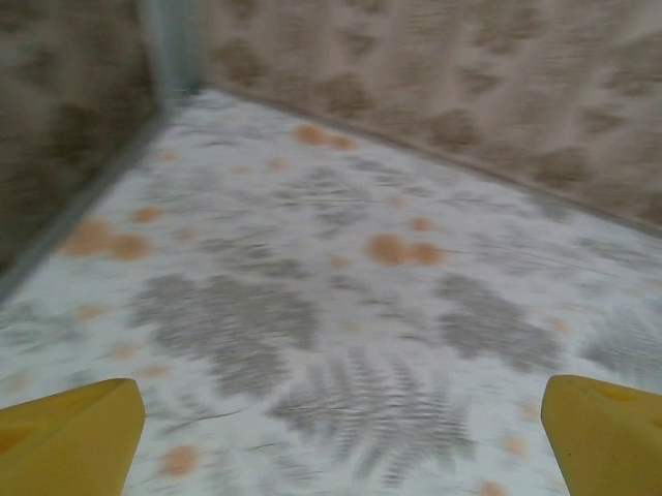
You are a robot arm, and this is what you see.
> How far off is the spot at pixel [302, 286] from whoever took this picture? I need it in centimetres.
I'd estimate 36.6 centimetres.
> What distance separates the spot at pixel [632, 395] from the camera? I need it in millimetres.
That's 79 millimetres.
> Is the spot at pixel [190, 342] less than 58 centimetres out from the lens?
Yes
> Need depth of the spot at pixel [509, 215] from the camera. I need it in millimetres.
The spot at pixel [509, 215] sits about 464 millimetres away.
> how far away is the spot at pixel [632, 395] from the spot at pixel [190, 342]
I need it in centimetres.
approx 30.0 centimetres
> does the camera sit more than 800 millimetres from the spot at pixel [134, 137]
No
